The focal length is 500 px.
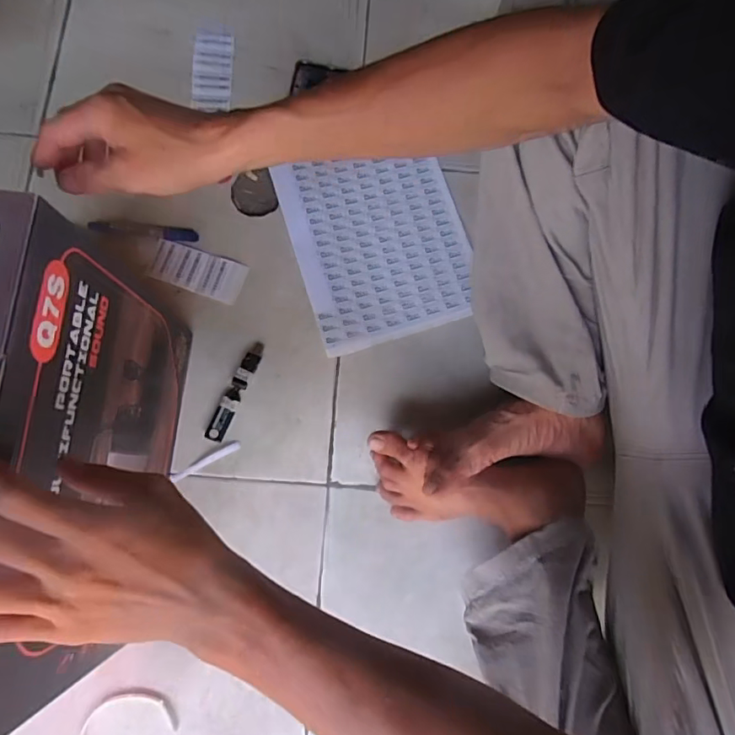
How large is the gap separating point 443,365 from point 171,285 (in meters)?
0.335

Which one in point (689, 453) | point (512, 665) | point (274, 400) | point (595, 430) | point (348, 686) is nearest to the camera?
point (348, 686)

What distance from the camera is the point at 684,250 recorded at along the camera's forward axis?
1.177 feet

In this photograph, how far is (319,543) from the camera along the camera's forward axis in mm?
549

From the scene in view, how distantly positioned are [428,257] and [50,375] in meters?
0.426

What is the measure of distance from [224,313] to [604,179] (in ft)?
1.358

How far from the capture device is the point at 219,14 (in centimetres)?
68.7

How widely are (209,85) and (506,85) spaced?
0.470 metres

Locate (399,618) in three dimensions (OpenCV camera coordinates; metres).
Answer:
(0.035, 0.269, 0.536)

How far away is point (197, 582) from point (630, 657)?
345mm

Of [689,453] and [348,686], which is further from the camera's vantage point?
[689,453]

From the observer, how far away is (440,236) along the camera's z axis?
620 millimetres

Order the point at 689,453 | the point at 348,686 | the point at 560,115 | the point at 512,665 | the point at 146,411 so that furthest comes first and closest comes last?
1. the point at 146,411
2. the point at 512,665
3. the point at 689,453
4. the point at 560,115
5. the point at 348,686

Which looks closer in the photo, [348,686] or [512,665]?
[348,686]

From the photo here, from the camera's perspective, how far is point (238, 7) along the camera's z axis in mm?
695

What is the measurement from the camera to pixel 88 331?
362 mm

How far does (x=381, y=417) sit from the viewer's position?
58.3 centimetres

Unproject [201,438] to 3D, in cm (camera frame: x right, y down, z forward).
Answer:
(-18.5, 8.0, 56.0)

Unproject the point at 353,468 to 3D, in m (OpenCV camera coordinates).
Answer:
(-0.016, 0.113, 0.561)

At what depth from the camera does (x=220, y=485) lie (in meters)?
0.553

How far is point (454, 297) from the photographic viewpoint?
0.602 metres

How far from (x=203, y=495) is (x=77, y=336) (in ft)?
0.850

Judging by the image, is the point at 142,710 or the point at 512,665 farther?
the point at 142,710
